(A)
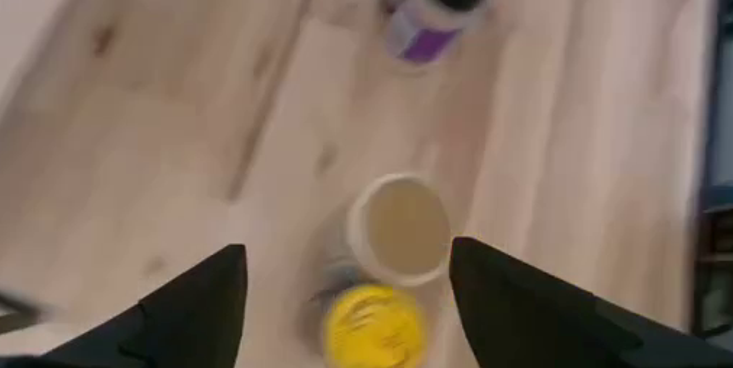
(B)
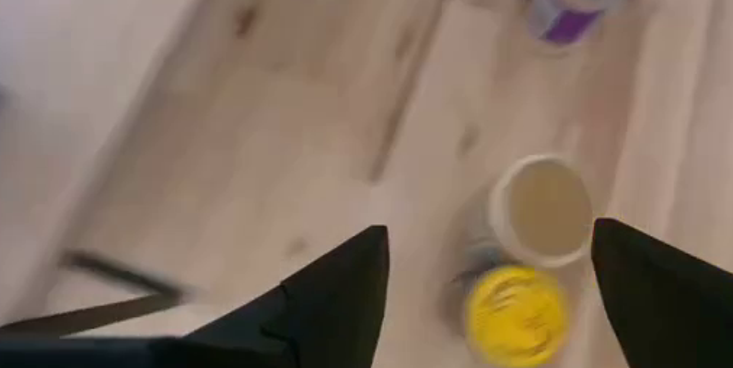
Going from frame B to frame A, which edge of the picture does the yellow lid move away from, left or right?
Right.
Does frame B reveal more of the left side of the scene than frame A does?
Yes.
